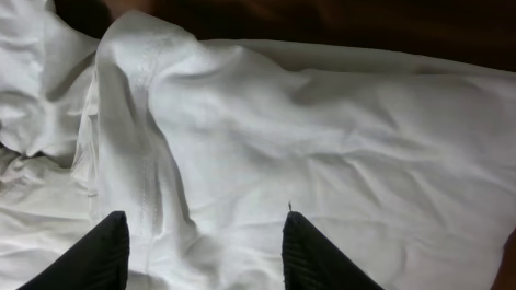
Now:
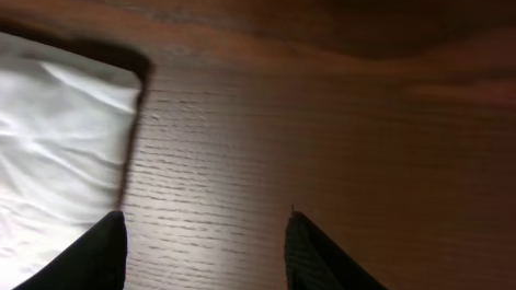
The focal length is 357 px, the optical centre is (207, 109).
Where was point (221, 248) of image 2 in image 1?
hidden
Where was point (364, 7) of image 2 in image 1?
[511, 61]
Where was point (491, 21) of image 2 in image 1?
out of view
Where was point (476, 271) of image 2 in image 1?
out of view
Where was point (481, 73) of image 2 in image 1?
out of view
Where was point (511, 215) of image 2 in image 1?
out of view
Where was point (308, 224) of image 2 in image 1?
on the gripper
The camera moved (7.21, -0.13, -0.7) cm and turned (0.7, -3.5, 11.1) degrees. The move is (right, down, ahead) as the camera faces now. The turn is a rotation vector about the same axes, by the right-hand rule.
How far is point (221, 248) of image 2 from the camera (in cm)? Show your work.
Match in image 1: hidden, so can't triangulate
Depth by eye ≈ 20.3 cm
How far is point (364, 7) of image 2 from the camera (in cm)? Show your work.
Match in image 1: (511, 61)
Lens distortion: small
Without the rotation = (511, 61) rotated by (-0.7, 3.5, -11.1) degrees = (534, 0)
Shift in x = 534 − 364 = 170 px
Pixels from centre = 534 − 207 = 327 px
Depth = (focal length × move right − pixels from centre × move ahead) / shift = (357 × 7.21 − 327 × (-0.7)) / 170 = (2573.97 − (-228.9)) / 170 = 2802.87 / 170 = 16.5 cm
